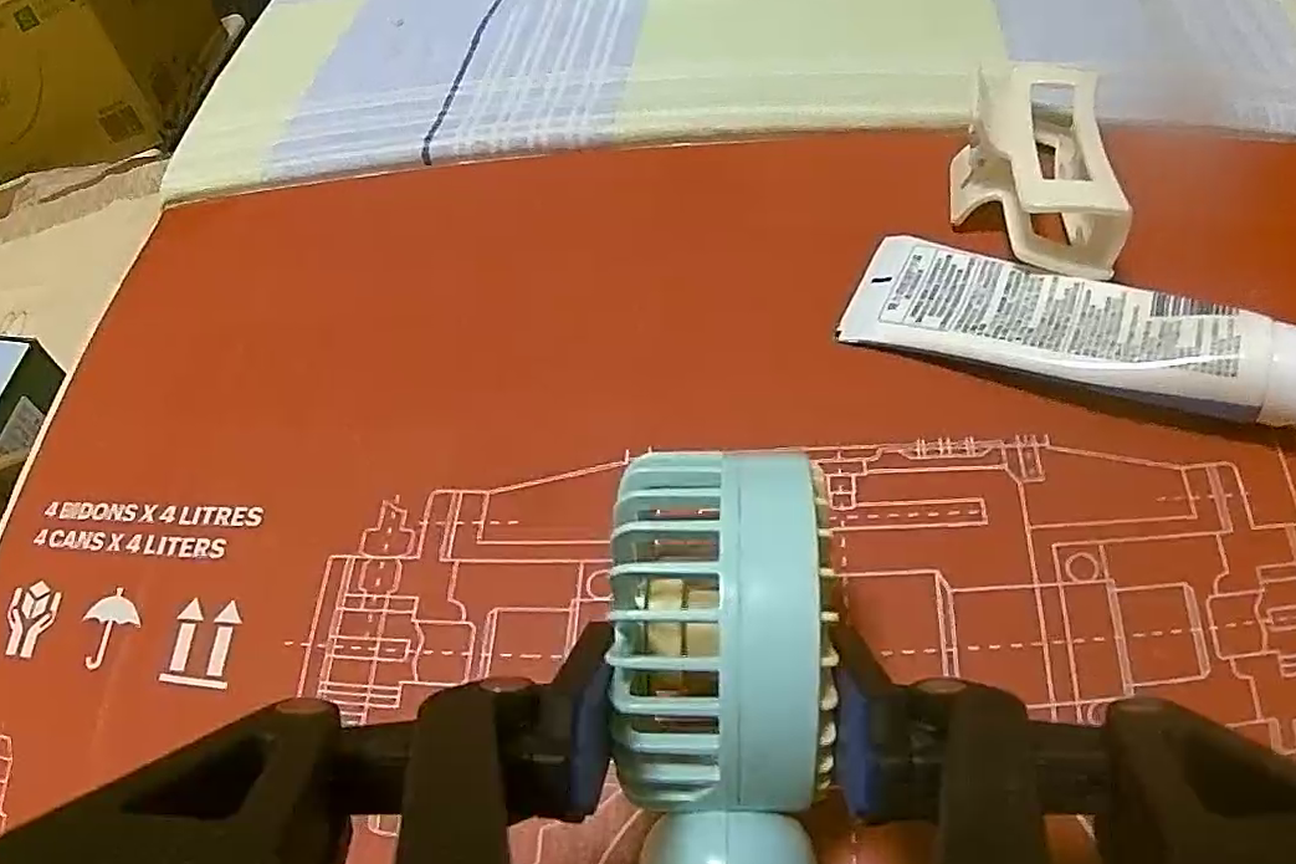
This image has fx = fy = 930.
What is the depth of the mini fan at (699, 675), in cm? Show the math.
Actual span ≈ 3.1 cm
Opposite edges: (611, 675), (831, 675)
Span in pixels = 831 - 611 = 220 px
Depth = focal length · actual span / span in pixels = 930 · 3.1 / 220 = 13.1 cm
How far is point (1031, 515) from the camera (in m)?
0.217
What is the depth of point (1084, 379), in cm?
22.6
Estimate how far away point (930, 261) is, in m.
0.264
